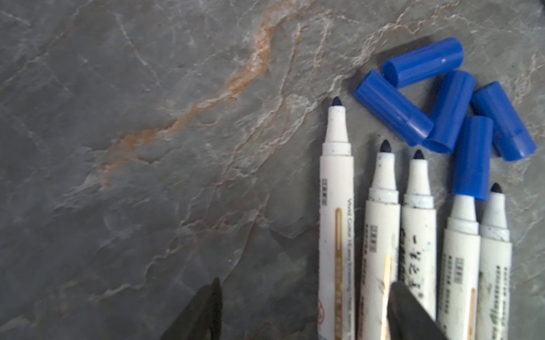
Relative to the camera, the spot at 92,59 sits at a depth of 0.112 m.
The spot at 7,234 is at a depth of 0.110 m.
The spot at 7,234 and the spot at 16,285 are 0.016 m apart.
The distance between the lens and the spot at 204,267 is 0.117 m.
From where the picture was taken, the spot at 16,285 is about 0.110 m away.
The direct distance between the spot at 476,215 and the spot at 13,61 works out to 0.196 m.
